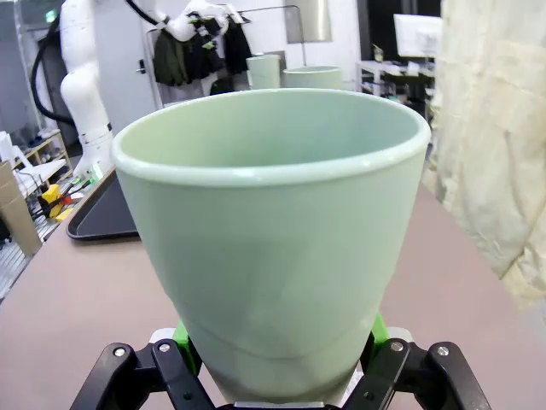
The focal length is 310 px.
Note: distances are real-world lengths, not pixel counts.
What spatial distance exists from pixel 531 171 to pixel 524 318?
0.29 m

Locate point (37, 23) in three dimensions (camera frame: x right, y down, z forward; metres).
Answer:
(-3.287, -2.637, 2.773)

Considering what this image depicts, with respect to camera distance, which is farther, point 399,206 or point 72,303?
point 72,303

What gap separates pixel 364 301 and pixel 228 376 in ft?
0.17

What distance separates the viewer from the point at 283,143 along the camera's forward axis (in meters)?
0.12

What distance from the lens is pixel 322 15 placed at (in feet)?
11.54

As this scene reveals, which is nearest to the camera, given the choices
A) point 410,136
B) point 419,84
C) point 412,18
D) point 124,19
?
point 410,136

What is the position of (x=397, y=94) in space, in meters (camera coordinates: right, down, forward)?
(1.254, -1.205, 2.824)

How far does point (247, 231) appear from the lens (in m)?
0.05

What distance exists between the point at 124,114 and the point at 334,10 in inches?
131.88

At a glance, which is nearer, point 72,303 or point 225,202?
point 225,202

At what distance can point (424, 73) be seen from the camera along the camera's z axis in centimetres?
251.3

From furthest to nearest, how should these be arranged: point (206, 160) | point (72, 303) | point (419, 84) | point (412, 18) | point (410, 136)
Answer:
1. point (419, 84)
2. point (412, 18)
3. point (72, 303)
4. point (206, 160)
5. point (410, 136)

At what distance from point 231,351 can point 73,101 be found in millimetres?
935

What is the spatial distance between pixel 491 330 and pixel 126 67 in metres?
4.76

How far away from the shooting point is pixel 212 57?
11.536 ft

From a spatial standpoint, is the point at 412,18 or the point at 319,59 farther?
the point at 319,59

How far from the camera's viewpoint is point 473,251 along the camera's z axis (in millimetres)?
284

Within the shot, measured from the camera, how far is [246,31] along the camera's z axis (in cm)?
358.0

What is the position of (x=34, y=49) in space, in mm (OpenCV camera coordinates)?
(-3485, -2383, 3047)

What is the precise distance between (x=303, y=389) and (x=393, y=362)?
0.03 metres

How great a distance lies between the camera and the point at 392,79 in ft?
8.59

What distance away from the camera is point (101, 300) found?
28.6 centimetres
